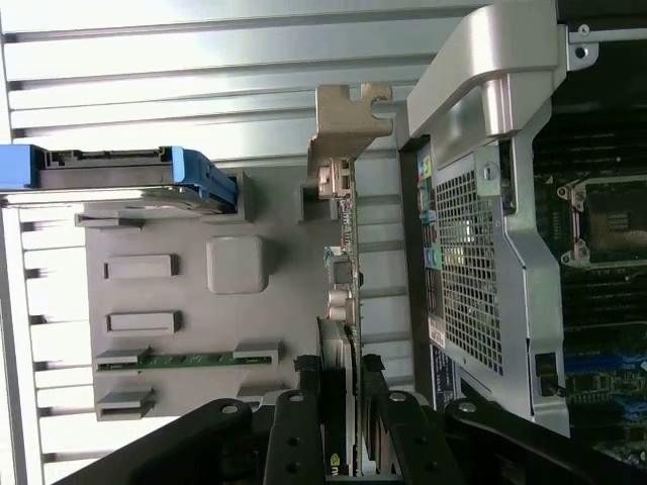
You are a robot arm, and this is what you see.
Question: Checking: how far is pixel (x=615, y=161) from my camera right now (inches)? Number only.
Answer: 12.9

Question: What's the depth of pixel (x=58, y=391) in this frame (inches)? Number only.
Answer: 13.5

Question: How far apart are pixel (x=307, y=469) and pixel (x=97, y=129) in real space, point to point (inches)? Number only.
Answer: 14.1

Question: depth from camera for pixel (x=611, y=427)
Give it in inches. Number only.
Answer: 13.1

Question: Estimate how far from the lens pixel (x=265, y=428) is. Give it in inches. Number only.
Answer: 3.9

Question: What distance separates pixel (x=242, y=200) from pixel (x=58, y=391) (inches)? Number only.
Answer: 9.4

Question: How much farther than pixel (x=307, y=469) is pixel (x=242, y=200) from the camera (inches)? Number only.
Answer: 8.7

Question: Work out how far pixel (x=97, y=129) is from the camera's viewpoint. Give it in inches. Number only.
Answer: 13.4

